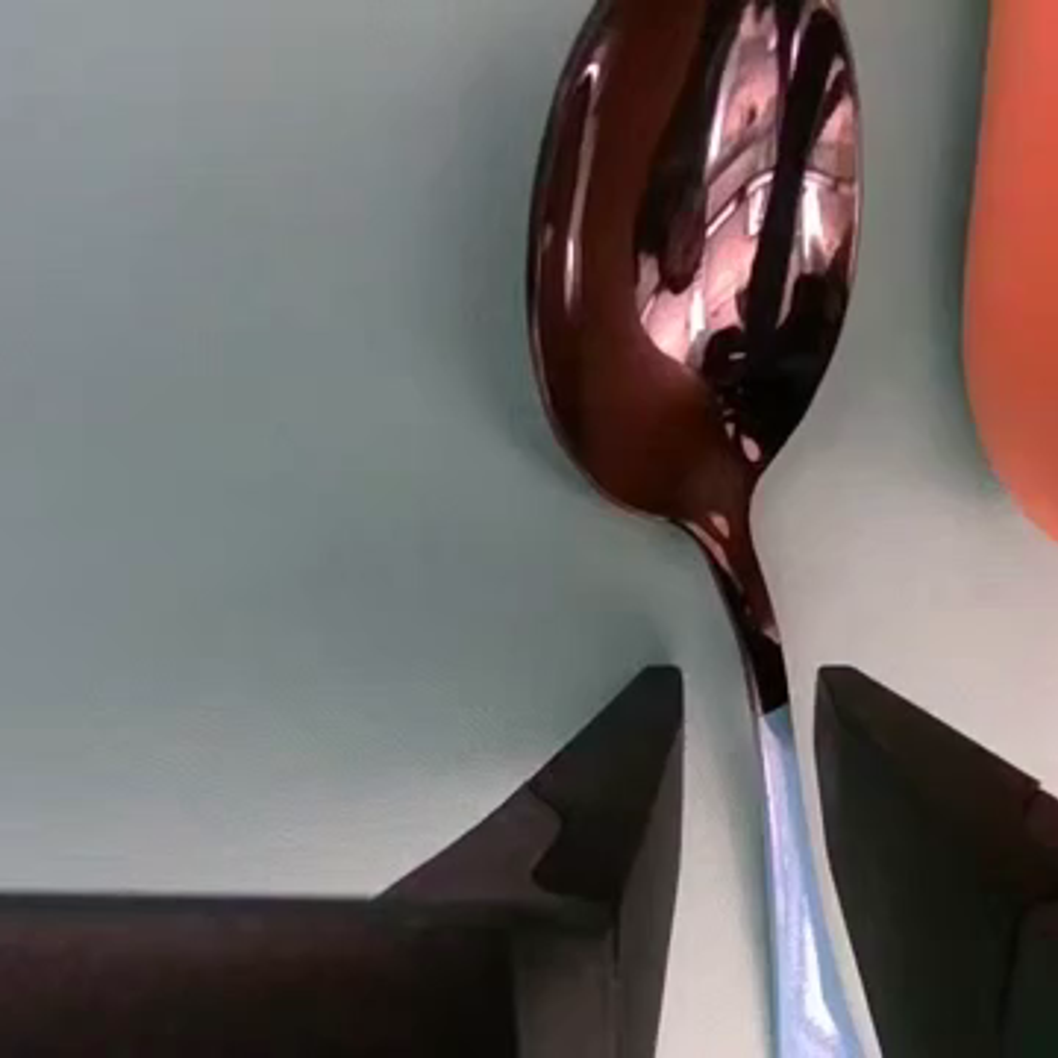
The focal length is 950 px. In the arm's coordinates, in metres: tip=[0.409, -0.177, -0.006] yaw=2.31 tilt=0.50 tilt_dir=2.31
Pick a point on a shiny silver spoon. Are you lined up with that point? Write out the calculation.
Shiny silver spoon: at (695, 177)
Spot straight below the gripper: (709, 677)
Gap right in the image ≈ -0.008 m
Gap up in the image ≈ 0.057 m
Image right, in the arm's axes = (cos(yaw), sin(yaw)) = (cos(2.31), sin(2.31)) = (-0.674, 0.739)
Image up, in the arm's axes = (-sin(yaw), cos(yaw)) = (-0.739, -0.674)
Move = gap right × image right + gap up × image up = -0.008 × (-0.674, 0.739) + 0.057 × (-0.739, -0.674) = (-0.037, -0.044) m
Target = tip + move = (0.409, -0.177) + (-0.037, -0.044) = (0.372, -0.221) m
Length of the move = √((-0.037)² + (-0.044)²) = 0.057 m
Lined up (within 0.02 m)? 0.057 ≥ 0.02, so no
